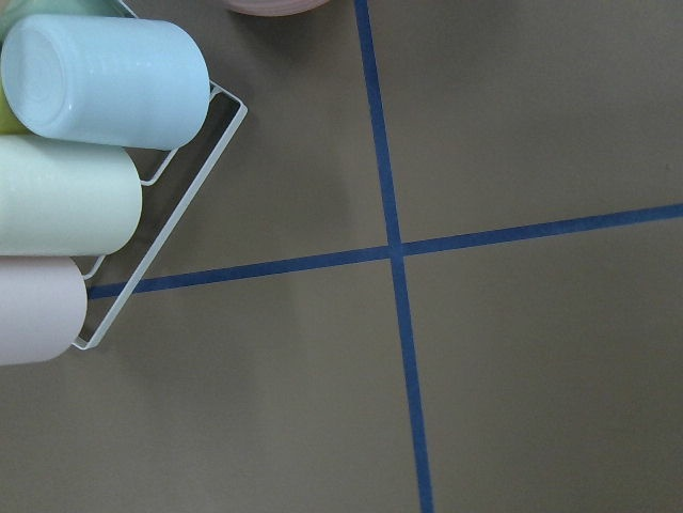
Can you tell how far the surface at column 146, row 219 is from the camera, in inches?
15.2 in.
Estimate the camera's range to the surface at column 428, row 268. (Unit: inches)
14.7 in.
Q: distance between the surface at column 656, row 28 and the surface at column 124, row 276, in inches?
17.3 in.
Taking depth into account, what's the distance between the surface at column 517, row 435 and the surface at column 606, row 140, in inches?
8.9 in.
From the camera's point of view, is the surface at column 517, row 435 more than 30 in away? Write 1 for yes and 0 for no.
0
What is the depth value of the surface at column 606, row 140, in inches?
14.3 in.
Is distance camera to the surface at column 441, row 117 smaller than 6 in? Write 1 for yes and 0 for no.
0
